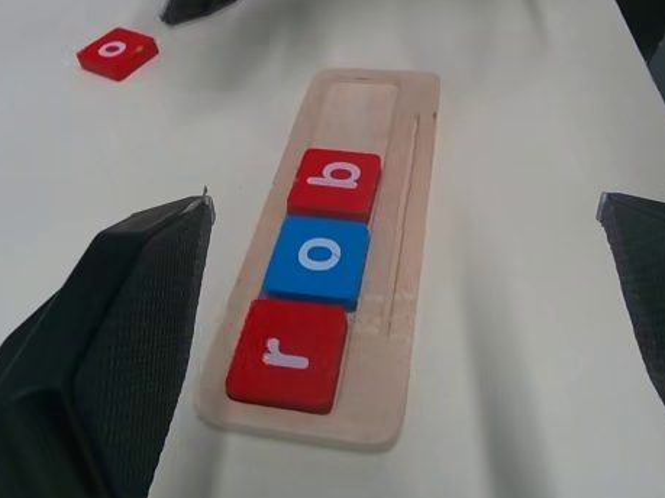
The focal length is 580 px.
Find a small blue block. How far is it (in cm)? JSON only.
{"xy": [319, 255], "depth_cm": 18.7}
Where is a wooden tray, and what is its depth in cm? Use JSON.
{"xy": [380, 113], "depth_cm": 24.9}
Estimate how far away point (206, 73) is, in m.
0.286
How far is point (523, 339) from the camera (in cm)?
17.4
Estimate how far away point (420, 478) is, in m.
0.148
